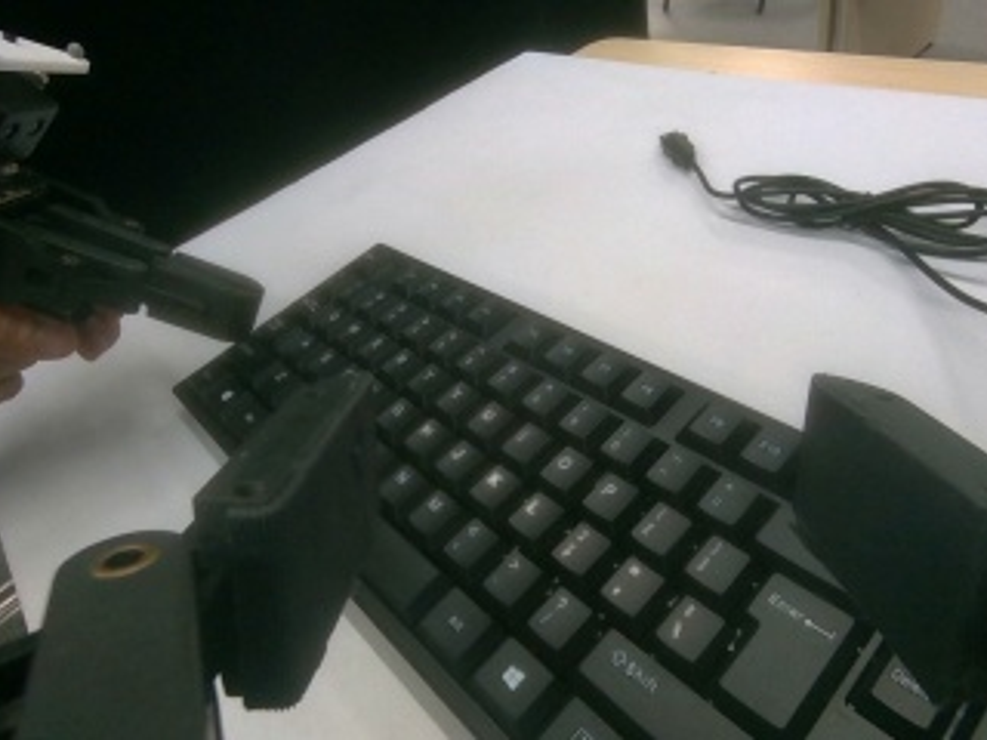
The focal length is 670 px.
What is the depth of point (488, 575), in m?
0.195
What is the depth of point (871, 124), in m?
0.374
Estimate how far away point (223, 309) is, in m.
0.278
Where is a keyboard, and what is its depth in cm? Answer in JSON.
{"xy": [596, 593], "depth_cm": 18.3}
